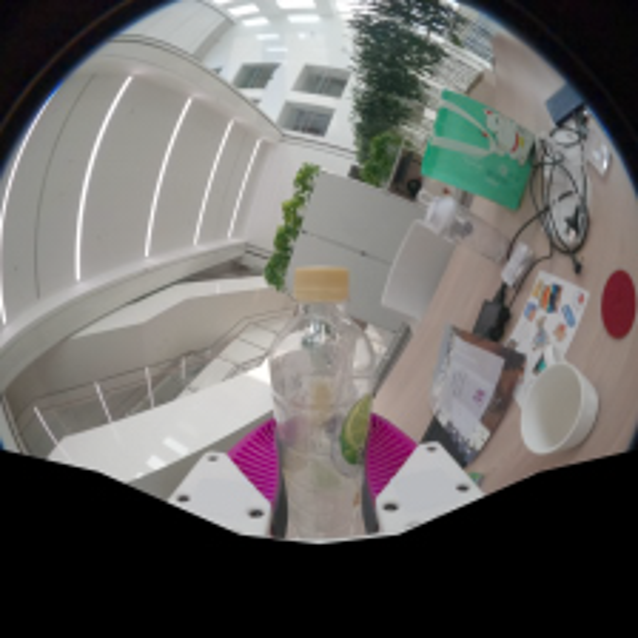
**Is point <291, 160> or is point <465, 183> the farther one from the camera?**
point <291, 160>

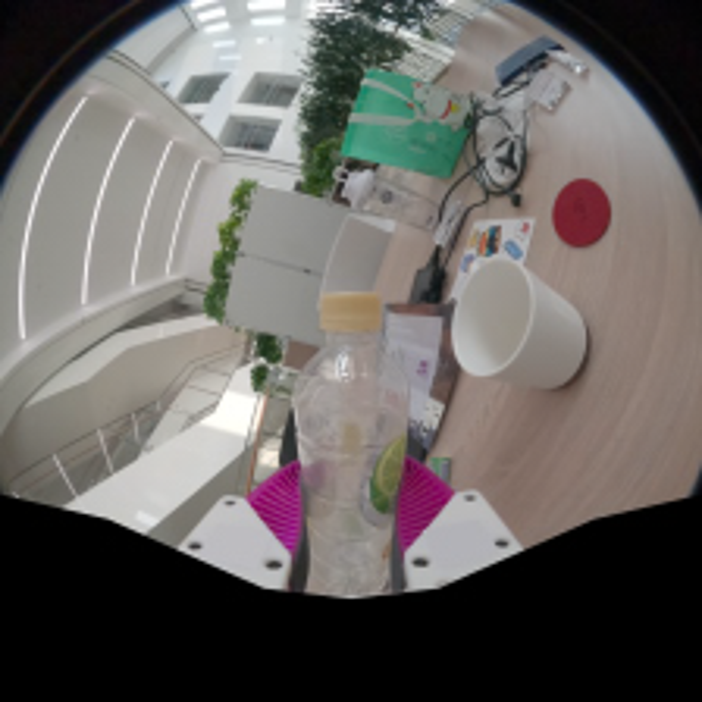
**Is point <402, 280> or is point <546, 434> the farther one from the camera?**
point <402, 280>

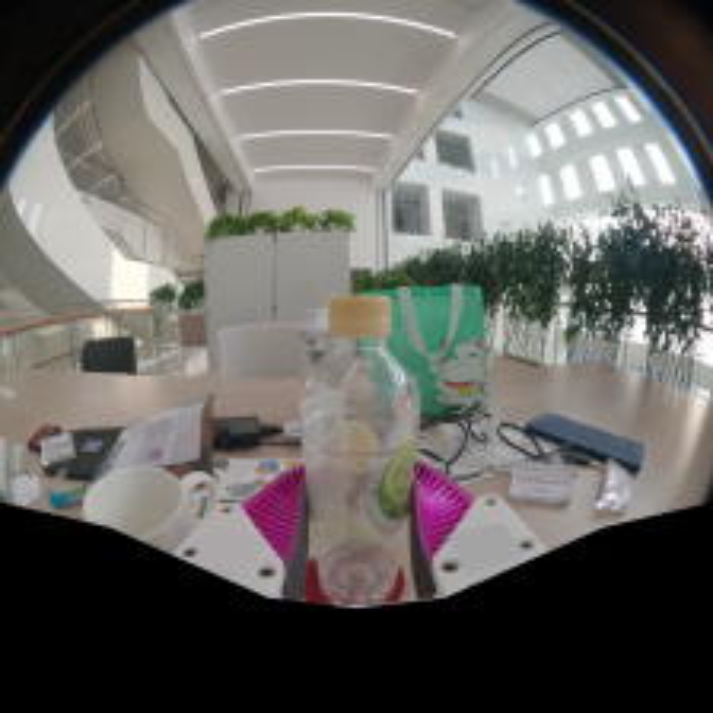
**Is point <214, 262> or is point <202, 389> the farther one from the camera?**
point <214, 262>

